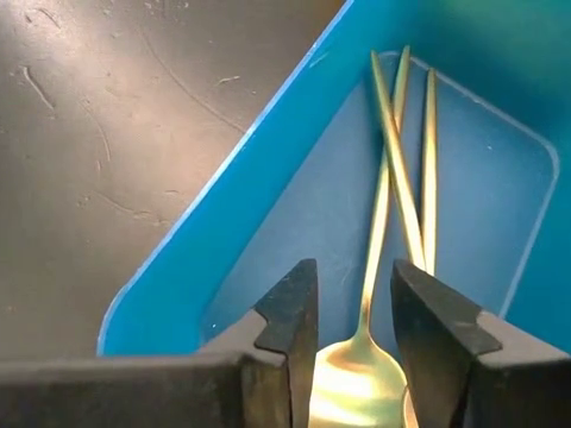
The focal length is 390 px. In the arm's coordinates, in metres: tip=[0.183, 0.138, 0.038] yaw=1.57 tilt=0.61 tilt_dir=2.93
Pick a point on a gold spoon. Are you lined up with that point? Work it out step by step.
Gold spoon: at (430, 212)
Going straight down, the gripper lands at: (327, 288)
Error right in the image ≈ 0.045 m
Error up in the image ≈ 0.033 m
Image right, in the arm's axes = (cos(yaw), sin(yaw)) = (cos(1.57), sin(1.57)) = (0.001, 1.000)
Image up, in the arm's axes = (-sin(yaw), cos(yaw)) = (-1.000, 0.001)
Move = error right * image right + error up * image up = 0.045 * (0.001, 1.000) + 0.033 * (-1.000, 0.001) = (-0.033, 0.045) m
Target = tip + move = (0.183, 0.138) + (-0.033, 0.045) = (0.150, 0.183) m
Length of the move = sqrt((-0.033)^2 + 0.045^2) = 0.056 m
Lined up (within 0.02 m)? 0.056 >= 0.02, so no
